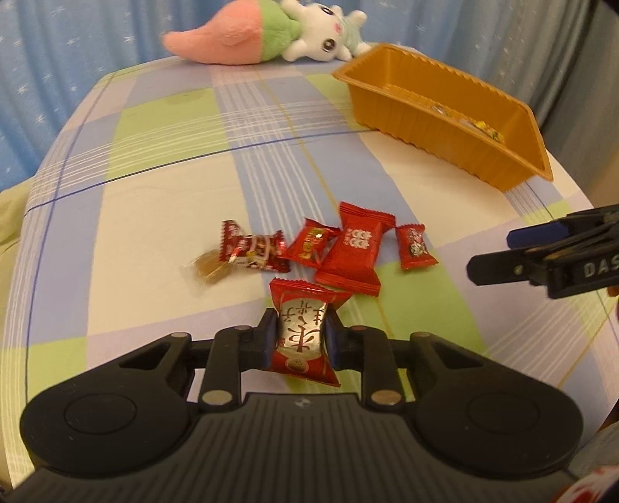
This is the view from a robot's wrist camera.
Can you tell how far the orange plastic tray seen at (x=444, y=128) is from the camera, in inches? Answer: Around 10.2 in
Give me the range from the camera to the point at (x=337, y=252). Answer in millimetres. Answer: Around 204 mm
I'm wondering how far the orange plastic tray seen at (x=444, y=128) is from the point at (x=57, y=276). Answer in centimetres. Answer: Around 40.9 cm
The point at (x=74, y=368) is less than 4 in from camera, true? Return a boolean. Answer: False
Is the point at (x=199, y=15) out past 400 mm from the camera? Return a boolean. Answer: True
